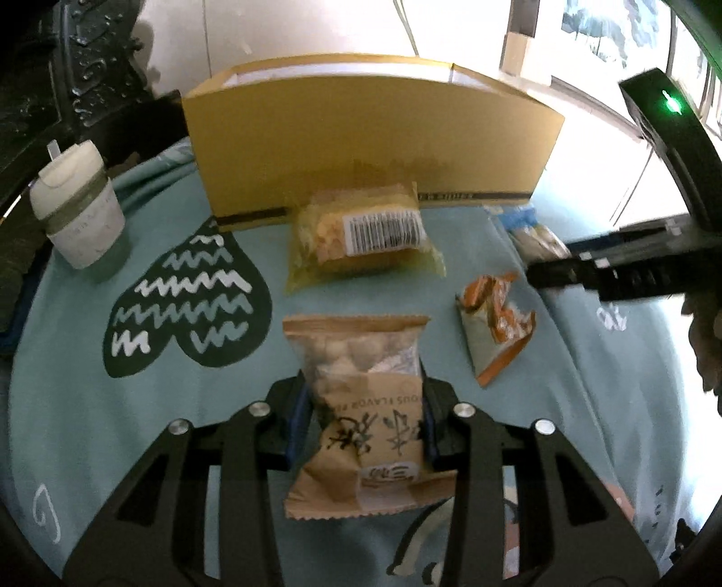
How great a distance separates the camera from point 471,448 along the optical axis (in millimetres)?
60

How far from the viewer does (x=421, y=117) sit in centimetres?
16.8

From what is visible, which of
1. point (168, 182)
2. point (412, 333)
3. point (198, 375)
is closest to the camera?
point (412, 333)

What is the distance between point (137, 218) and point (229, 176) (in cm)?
15.1

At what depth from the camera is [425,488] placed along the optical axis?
74 millimetres

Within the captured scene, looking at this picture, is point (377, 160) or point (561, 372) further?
point (377, 160)

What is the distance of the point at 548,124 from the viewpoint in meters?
0.180

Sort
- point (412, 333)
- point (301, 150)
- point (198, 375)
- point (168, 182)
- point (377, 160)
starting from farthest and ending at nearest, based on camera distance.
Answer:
point (168, 182) > point (377, 160) > point (301, 150) > point (198, 375) > point (412, 333)

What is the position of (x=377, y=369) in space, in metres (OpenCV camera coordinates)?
(0.006, 0.029, 0.096)

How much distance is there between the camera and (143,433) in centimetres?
11.0

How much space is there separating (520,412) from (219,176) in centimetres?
25.0

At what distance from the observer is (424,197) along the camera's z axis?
0.231m

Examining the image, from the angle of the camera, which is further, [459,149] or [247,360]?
[459,149]

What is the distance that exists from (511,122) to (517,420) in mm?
224

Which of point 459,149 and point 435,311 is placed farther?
point 459,149

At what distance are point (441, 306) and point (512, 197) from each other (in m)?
0.174

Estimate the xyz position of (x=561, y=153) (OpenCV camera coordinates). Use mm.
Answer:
(493, -330, 491)

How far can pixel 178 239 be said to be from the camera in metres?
0.207

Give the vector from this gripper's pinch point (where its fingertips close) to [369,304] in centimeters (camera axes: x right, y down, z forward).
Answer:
(0.6, -2.5, 4.4)

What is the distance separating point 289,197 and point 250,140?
56 millimetres

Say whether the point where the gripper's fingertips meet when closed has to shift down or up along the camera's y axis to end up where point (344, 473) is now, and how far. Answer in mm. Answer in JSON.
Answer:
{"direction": "down", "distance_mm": 22}

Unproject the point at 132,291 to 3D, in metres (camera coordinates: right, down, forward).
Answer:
(-0.186, 0.003, 0.171)

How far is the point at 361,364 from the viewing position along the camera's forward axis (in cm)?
9.7

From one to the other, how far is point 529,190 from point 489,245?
110 millimetres

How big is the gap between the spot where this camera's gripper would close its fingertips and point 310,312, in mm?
53

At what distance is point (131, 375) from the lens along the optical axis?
0.130 metres

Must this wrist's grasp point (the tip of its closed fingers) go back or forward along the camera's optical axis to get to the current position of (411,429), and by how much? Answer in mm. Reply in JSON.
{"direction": "back", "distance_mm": 51}
